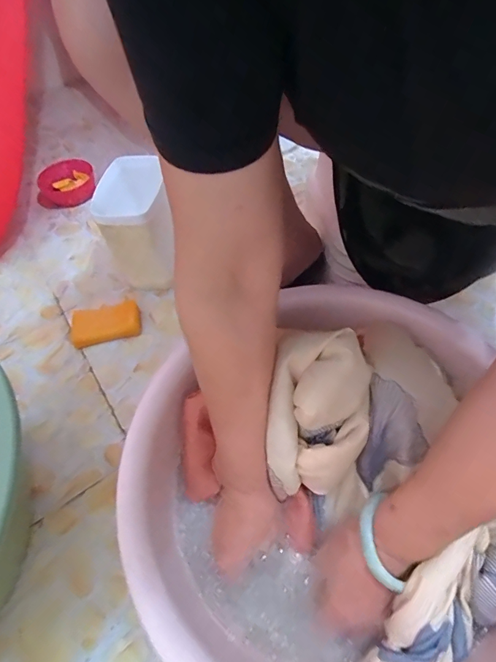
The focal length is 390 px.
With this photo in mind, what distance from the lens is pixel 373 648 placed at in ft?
1.077

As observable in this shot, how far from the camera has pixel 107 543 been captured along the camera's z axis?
0.466m

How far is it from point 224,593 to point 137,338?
0.387m

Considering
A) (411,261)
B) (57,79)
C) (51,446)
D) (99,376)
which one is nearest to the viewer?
(411,261)

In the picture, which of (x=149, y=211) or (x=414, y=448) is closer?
(x=414, y=448)

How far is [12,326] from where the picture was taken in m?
0.659

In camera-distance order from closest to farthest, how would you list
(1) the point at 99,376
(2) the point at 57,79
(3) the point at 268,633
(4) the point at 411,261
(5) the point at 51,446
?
(3) the point at 268,633
(4) the point at 411,261
(5) the point at 51,446
(1) the point at 99,376
(2) the point at 57,79

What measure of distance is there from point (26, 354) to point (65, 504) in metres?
0.252

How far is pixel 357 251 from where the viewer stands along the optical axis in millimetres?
494

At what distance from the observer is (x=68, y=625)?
42.4cm

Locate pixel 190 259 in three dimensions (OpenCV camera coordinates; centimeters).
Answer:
(-4.2, -5.3, 28.6)

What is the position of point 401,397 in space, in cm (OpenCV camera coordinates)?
(14.3, 6.2, 36.2)

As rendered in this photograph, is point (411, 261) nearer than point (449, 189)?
No

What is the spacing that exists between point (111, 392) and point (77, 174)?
561 millimetres

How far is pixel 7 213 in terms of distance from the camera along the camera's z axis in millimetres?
714

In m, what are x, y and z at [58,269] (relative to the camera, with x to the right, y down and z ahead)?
(-0.353, -0.116, 0.735)

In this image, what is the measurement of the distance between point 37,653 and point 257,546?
256 millimetres

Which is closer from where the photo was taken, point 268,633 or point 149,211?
point 268,633

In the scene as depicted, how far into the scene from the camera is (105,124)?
40.17 inches

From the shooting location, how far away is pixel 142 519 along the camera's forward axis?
13.82 inches

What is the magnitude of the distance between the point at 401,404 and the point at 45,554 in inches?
16.98

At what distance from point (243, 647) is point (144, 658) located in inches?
4.96

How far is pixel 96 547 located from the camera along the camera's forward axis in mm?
464
